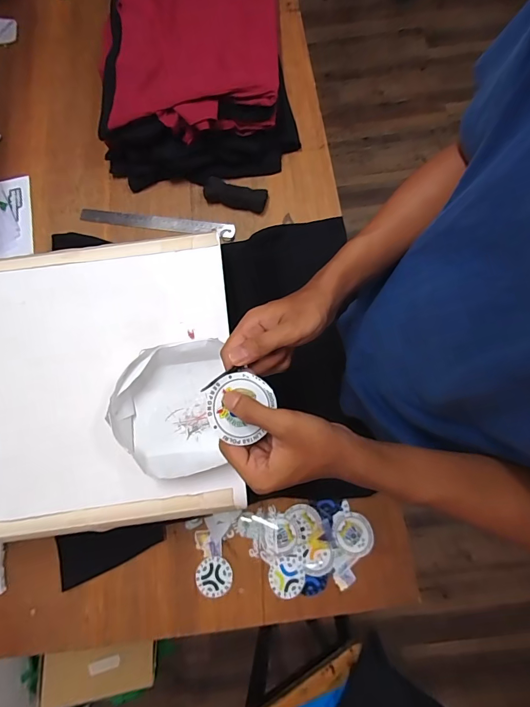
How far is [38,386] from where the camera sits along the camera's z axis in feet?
1.831

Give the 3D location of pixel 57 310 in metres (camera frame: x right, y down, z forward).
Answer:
(-0.312, -0.071, 0.577)

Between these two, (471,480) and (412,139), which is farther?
(412,139)

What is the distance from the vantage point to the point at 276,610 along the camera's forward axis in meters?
0.667

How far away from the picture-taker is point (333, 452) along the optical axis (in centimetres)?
35.4

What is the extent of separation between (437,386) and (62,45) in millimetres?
1128

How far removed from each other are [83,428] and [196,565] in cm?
30.5

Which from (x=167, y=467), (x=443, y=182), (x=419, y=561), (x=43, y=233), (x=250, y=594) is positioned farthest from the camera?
(x=419, y=561)

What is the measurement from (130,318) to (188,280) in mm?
103

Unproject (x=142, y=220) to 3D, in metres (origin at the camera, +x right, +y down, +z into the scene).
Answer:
(-0.252, -0.281, 0.762)

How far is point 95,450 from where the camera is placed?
54.1 cm

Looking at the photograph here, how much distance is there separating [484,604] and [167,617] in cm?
121.0

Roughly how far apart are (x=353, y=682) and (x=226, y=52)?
1.388 metres

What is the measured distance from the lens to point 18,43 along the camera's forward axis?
33.43 inches

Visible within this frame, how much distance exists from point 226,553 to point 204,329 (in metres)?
0.389

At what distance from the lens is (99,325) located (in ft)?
1.878

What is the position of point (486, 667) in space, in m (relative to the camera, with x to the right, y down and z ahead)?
(0.708, 0.974, 1.363)

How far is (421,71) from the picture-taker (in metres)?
1.625

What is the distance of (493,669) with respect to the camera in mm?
1366

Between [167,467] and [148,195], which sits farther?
[148,195]

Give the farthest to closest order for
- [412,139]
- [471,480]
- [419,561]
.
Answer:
[412,139] → [419,561] → [471,480]

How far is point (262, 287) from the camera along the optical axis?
2.308 feet

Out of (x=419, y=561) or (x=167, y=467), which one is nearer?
(x=167, y=467)
